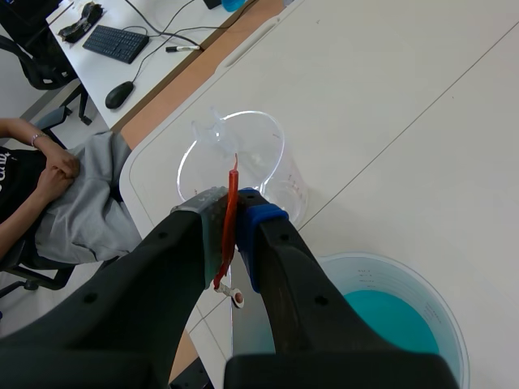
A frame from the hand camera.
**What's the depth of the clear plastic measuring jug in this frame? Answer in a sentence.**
In this image, the depth of the clear plastic measuring jug is roughly 22.9 centimeters.

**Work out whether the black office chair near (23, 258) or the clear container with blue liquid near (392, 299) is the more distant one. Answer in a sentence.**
Comparing how far the black office chair near (23, 258) and the clear container with blue liquid near (392, 299) are from the camera, the farther is the black office chair.

